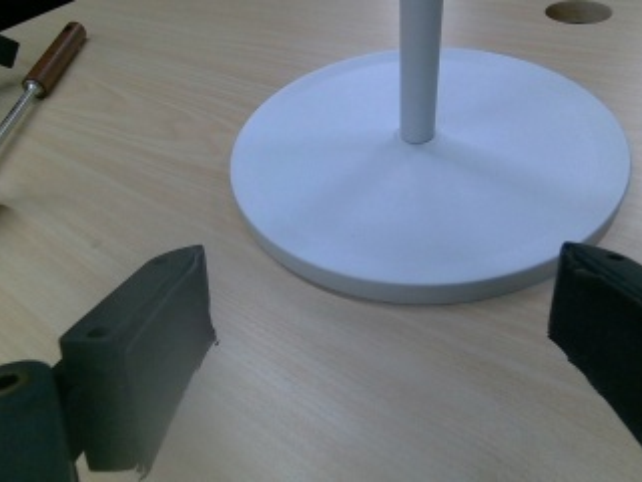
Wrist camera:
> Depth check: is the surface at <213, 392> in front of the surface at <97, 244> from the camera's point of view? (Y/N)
Y
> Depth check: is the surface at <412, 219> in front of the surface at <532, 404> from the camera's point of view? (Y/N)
N
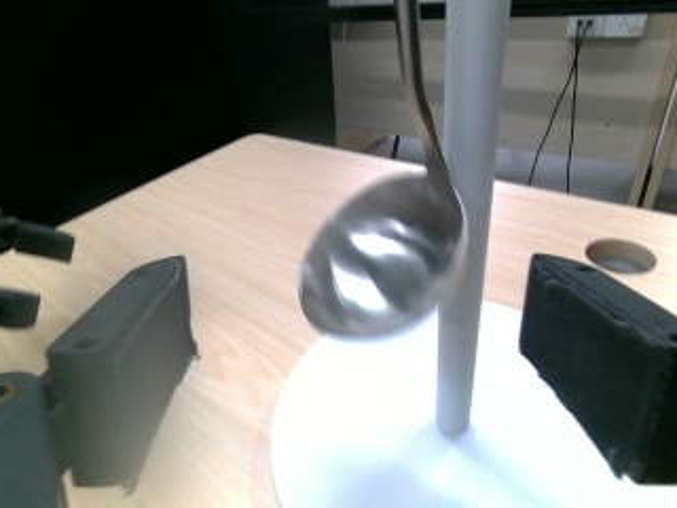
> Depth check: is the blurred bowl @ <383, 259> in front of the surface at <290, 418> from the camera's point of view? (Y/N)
Y
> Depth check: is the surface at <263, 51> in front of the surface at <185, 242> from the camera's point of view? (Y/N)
N
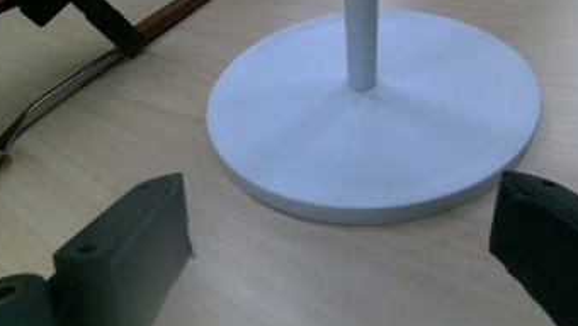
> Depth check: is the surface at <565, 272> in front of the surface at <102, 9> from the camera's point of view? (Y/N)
Y
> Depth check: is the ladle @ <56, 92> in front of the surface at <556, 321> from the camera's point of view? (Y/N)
N
